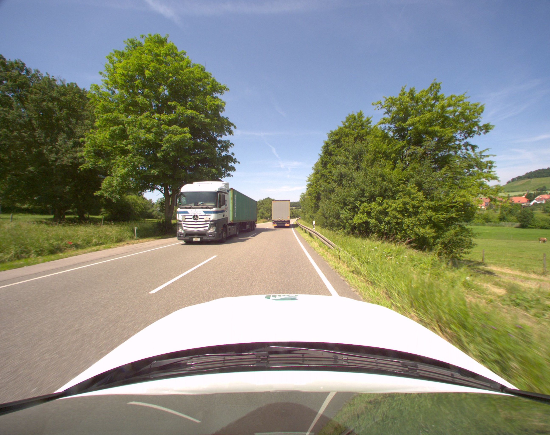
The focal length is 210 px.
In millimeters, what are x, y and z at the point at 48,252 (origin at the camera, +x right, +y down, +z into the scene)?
(-12090, 1893, 10803)

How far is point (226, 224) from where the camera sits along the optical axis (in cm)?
1356

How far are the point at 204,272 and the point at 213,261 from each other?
1.48 metres

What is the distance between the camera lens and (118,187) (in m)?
15.8

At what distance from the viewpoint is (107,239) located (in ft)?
49.8

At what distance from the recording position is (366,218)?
1151 centimetres

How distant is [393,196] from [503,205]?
4604 mm

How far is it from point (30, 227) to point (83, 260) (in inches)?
329

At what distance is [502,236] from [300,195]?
66.7 m

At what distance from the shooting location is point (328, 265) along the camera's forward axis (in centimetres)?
645

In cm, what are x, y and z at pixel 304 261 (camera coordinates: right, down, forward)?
(91, 156, 718)

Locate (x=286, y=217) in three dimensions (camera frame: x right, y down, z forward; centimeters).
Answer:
(102, 19, 2784)

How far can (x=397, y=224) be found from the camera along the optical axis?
1127cm

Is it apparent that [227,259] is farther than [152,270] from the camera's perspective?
Yes

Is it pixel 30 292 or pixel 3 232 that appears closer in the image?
pixel 30 292

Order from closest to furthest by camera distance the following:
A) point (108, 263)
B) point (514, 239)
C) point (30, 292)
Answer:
1. point (30, 292)
2. point (108, 263)
3. point (514, 239)

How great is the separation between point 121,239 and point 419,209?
66.7ft

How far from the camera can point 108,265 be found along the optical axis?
22.8 ft

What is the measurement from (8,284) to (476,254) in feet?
110

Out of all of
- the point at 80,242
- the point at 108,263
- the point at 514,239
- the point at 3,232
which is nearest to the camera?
the point at 108,263

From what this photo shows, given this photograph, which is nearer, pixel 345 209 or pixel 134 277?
pixel 134 277

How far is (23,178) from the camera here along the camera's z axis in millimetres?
17095

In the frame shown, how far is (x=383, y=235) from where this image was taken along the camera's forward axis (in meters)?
11.6
